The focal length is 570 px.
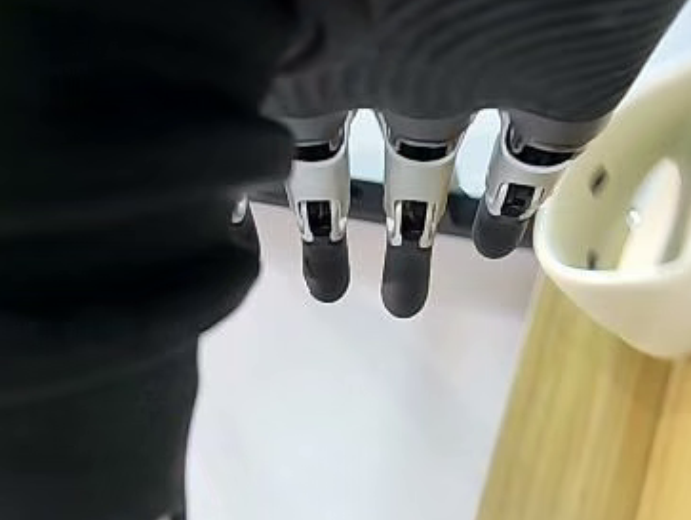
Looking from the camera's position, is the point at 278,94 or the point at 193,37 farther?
the point at 278,94

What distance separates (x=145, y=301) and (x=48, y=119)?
18mm

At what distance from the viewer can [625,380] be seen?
0.957ft

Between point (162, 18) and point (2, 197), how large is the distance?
0.055 ft

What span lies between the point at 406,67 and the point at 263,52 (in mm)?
22

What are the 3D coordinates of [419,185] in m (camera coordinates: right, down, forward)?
(0.017, -0.017, 0.135)

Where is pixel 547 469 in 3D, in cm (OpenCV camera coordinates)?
(11.1, 11.4, 30.2)

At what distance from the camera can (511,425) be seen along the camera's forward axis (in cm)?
32.1

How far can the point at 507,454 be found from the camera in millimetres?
317

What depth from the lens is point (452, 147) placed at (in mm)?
127

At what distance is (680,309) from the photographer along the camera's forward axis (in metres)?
0.204

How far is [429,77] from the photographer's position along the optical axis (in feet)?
0.222

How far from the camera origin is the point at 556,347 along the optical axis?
32.0cm

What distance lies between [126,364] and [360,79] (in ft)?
0.131

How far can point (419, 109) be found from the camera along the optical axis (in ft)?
0.245

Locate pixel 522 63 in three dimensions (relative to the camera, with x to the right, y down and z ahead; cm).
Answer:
(2.0, -2.2, 6.5)

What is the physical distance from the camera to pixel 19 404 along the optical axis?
0.051 meters

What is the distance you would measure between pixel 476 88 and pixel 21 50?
49 mm

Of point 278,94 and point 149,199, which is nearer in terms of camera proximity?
point 149,199

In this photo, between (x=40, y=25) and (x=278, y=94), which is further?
(x=278, y=94)
